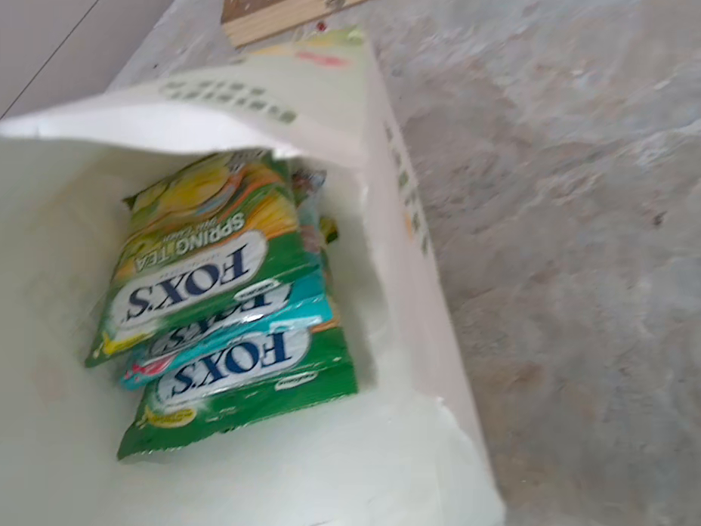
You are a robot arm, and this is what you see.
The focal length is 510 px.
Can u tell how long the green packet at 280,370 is 13 centimetres
